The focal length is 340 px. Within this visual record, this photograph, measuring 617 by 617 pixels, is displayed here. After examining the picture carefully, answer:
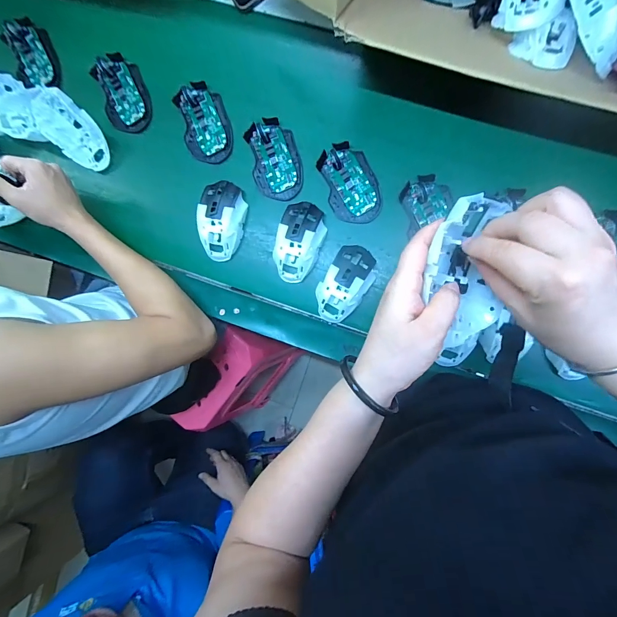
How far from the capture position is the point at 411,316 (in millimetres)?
241

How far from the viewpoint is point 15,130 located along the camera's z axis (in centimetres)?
56.8

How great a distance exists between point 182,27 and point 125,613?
3.368 feet

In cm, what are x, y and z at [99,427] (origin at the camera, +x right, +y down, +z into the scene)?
(-32.8, 18.9, 53.5)

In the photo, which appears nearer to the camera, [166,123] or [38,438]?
[38,438]

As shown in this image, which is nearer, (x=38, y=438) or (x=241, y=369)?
(x=38, y=438)

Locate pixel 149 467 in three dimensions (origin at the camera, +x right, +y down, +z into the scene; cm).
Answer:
(-49.1, 49.9, 103.7)

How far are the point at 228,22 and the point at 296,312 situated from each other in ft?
1.46

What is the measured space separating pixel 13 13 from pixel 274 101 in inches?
17.47

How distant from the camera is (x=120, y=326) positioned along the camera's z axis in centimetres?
42.4

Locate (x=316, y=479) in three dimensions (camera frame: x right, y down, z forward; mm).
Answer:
(7, 140, 266)

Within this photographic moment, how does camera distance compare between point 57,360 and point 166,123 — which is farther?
point 166,123

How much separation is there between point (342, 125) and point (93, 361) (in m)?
0.46

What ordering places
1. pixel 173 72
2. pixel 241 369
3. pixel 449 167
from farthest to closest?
pixel 241 369 > pixel 173 72 > pixel 449 167

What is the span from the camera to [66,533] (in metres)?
1.22

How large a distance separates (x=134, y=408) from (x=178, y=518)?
643mm

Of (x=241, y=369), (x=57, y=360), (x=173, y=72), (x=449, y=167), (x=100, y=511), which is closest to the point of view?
(x=57, y=360)

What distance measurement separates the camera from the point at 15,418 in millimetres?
369

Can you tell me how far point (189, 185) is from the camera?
1.858ft

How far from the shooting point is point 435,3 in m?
0.45

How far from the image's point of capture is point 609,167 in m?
0.44

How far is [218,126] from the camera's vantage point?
544mm

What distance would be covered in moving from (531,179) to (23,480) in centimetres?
137.7
